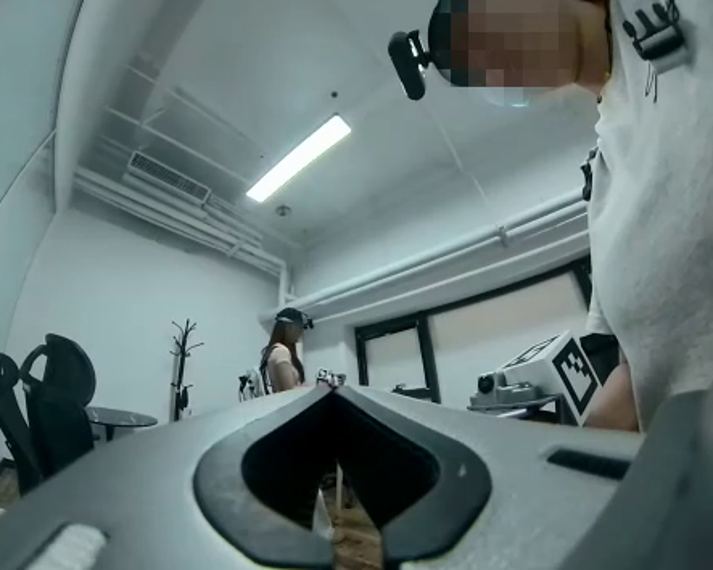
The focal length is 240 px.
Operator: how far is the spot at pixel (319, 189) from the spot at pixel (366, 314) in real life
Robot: ~65.6 inches
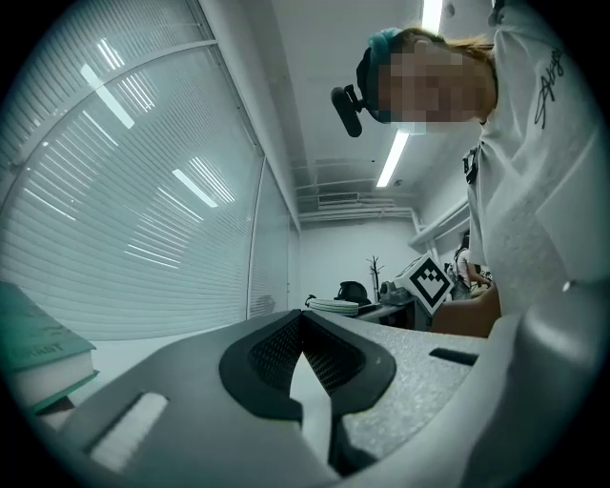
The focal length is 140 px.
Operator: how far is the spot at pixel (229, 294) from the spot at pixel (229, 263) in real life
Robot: ~7.0 inches
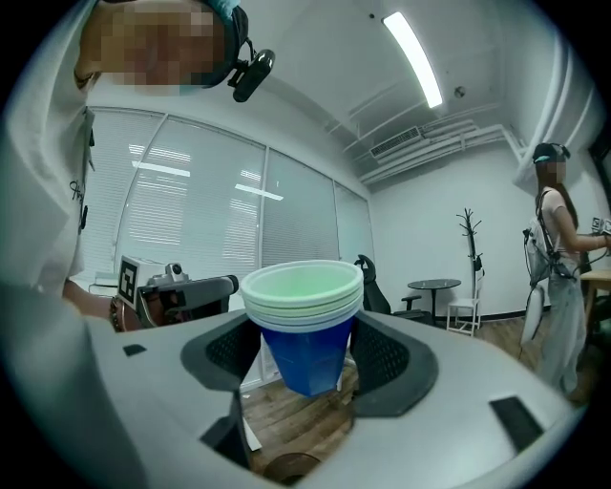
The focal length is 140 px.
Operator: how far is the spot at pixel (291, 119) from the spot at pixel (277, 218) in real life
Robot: ~61.8 inches
